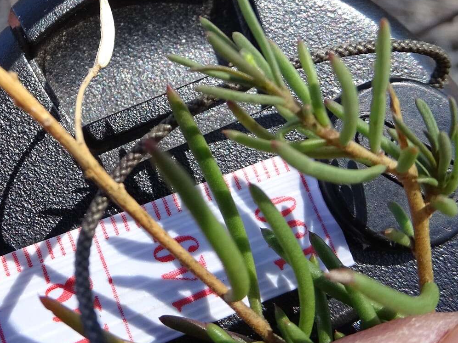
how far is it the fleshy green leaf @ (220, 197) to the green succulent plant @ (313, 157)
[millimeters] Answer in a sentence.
I get 11 mm.

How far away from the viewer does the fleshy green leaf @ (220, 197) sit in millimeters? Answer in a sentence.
I'd say 100 mm.

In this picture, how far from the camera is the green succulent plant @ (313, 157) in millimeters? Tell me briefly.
Approximately 99 mm.

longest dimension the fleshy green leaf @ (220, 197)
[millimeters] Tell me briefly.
Estimated 26 mm.

